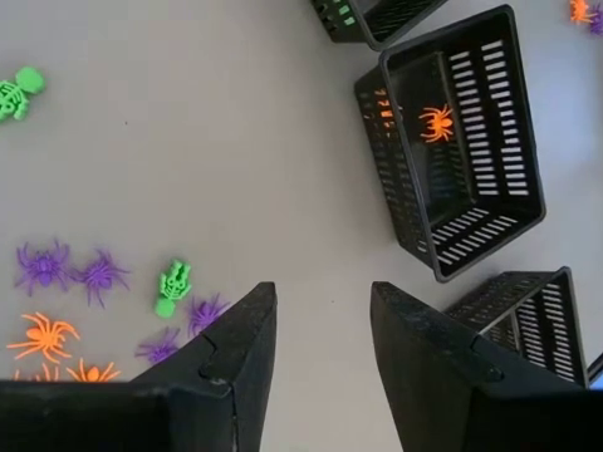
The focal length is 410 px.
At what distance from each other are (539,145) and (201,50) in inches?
12.39

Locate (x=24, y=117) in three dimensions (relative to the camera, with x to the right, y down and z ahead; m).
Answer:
(-0.144, -0.057, 0.200)

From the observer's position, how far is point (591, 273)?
0.457m

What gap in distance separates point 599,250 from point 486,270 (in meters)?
0.173

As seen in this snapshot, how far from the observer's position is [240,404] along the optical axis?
0.066 meters

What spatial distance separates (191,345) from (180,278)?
0.621ft

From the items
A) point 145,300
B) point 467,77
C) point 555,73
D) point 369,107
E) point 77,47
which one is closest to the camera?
point 77,47

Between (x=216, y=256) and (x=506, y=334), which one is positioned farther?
(x=506, y=334)

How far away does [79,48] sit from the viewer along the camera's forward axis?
0.208m

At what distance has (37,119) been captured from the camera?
8.01 inches

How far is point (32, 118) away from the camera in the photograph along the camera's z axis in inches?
7.97

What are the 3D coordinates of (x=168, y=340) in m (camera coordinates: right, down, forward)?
(-0.085, 0.074, 0.254)

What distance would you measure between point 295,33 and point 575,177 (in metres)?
0.323

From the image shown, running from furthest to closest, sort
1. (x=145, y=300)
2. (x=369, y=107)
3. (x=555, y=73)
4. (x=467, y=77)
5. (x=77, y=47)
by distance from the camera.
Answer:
(x=555, y=73) > (x=467, y=77) > (x=369, y=107) > (x=145, y=300) > (x=77, y=47)

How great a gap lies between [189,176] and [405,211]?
150mm

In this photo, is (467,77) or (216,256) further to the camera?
(467,77)

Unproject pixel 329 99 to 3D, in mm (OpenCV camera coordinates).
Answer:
(19, -86, 282)

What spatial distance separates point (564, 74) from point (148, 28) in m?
0.365

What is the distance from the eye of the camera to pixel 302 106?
0.273m

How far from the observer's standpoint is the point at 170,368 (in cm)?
6.1

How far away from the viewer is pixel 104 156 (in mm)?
221

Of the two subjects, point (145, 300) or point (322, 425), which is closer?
point (145, 300)

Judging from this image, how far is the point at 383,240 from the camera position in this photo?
12.67 inches
